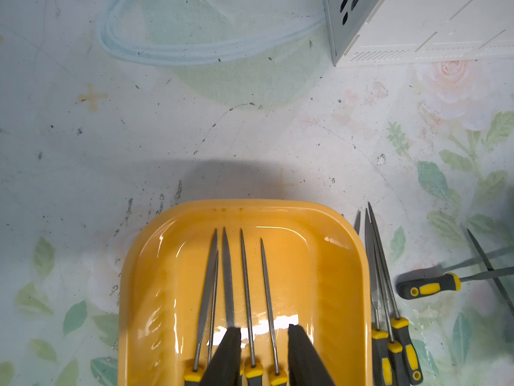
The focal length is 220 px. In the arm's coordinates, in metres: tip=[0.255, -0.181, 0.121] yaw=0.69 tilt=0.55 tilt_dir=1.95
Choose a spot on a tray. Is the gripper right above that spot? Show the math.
Tray: pixel (317, 261)
Where the gripper would land: (242, 271)
Offset right in the picture ~ 0.073 m
Offset up in the picture ~ 0.006 m
Picture right, in the arm's axes = (cos(yaw), sin(yaw)) = (cos(0.69), sin(0.69)) = (0.771, 0.637)
Picture up, in the arm's axes = (-sin(yaw), cos(yaw)) = (-0.637, 0.771)
Move = offset right * picture right + offset up * picture up = 0.073 * (0.771, 0.637) + 0.006 * (-0.637, 0.771) = (0.052, 0.051) m
Target = tip + move = (0.255, -0.181) + (0.052, 0.051) = (0.307, -0.130) m
Length of the move = sqrt(0.052**2 + 0.051**2) = 0.073 m
Lined up (within 0.02 m)? 0.073 >= 0.02, so no
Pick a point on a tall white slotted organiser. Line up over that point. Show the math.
Tall white slotted organiser: pixel (379, 31)
Where the gripper would land: (242, 271)
Offset right in the picture ~ 0.116 m
Offset up in the picture ~ 0.199 m
Picture right, in the arm's axes = (cos(yaw), sin(yaw)) = (cos(0.69), sin(0.69)) = (0.771, 0.637)
Picture up, in the arm's axes = (-sin(yaw), cos(yaw)) = (-0.637, 0.771)
Move = offset right * picture right + offset up * picture up = 0.116 * (0.771, 0.637) + 0.199 * (-0.637, 0.771) = (-0.037, 0.227) m
Target = tip + move = (0.255, -0.181) + (-0.037, 0.227) = (0.218, 0.046) m
Length of the move = sqrt((-0.037)**2 + 0.227**2) = 0.230 m
Lined up before the move (within 0.02 m)? 0.230 >= 0.02, so no
